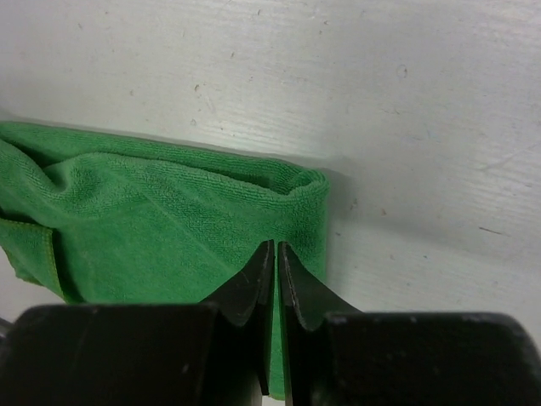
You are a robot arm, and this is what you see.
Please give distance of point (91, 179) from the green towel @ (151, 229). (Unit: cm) approximately 4.7 cm
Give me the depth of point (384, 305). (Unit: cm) approximately 18.9 cm
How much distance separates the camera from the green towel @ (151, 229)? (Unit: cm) approximately 21.7 cm
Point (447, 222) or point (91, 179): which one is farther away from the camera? point (91, 179)
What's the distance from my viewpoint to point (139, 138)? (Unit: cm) approximately 20.4 cm
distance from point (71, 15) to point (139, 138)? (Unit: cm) approximately 7.3 cm
